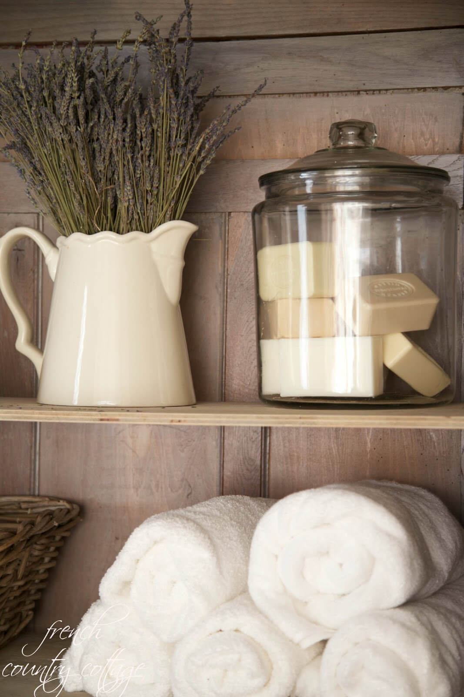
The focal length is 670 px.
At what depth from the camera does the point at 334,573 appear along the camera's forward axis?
2.12 ft

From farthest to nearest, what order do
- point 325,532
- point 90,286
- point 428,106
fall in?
1. point 428,106
2. point 90,286
3. point 325,532

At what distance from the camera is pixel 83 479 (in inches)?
39.5

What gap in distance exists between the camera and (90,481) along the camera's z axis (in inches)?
39.4

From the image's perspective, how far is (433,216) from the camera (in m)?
0.84

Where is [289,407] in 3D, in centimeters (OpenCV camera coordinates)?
(7, 7, 80)

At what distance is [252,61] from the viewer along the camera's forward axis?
1008mm

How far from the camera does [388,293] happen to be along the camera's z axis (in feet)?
2.54

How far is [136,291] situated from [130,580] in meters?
0.33

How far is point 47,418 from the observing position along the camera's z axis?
75 centimetres

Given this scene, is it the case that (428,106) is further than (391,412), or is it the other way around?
(428,106)

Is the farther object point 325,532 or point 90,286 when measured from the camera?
point 90,286

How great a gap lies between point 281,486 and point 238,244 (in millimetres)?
360

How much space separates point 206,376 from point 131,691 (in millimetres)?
432

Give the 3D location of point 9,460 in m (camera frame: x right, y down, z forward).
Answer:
(-0.34, 0.17, 1.02)

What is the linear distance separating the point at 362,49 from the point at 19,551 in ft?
2.77

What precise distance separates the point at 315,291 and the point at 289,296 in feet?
0.12

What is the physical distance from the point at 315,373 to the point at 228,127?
44 cm

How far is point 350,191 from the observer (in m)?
0.81

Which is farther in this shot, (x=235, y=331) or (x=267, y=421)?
(x=235, y=331)

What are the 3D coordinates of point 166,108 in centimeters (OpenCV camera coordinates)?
(-8, -30, 83)

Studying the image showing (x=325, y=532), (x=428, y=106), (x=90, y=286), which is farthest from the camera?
(x=428, y=106)

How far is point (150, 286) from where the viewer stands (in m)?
0.83
